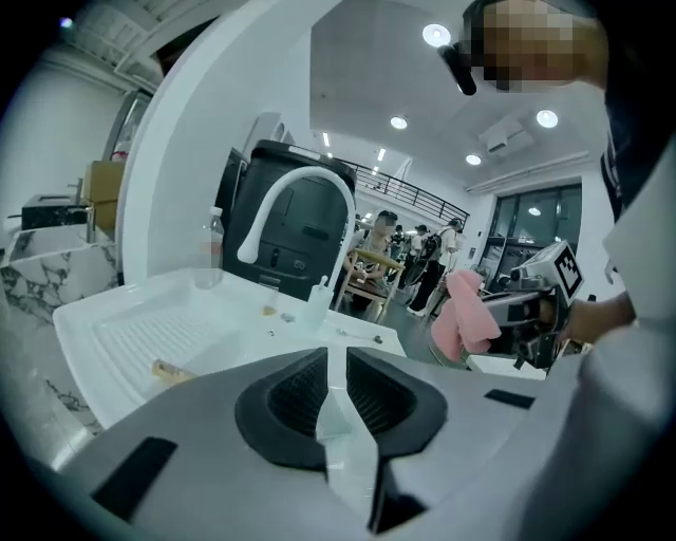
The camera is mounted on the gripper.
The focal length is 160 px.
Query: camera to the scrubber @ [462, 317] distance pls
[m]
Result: about 0.121 metres
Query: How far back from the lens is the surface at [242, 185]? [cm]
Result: about 61.3 centimetres
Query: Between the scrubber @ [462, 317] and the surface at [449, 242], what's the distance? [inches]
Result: about 97.2 inches
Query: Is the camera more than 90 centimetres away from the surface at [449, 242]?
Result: yes
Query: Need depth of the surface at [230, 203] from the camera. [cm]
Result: about 78.1 centimetres
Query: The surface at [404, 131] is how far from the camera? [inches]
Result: about 152.7 inches
